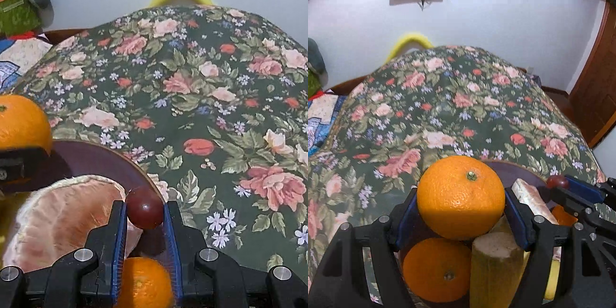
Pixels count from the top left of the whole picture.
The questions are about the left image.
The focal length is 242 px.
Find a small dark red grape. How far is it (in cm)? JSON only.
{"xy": [145, 207], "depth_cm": 11.1}
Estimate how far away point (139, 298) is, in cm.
9.8
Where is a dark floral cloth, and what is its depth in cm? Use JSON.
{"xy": [247, 126], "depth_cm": 25.7}
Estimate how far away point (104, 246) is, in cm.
8.3
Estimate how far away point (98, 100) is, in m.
0.346
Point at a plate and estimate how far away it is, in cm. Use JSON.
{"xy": [106, 161], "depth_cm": 18.9}
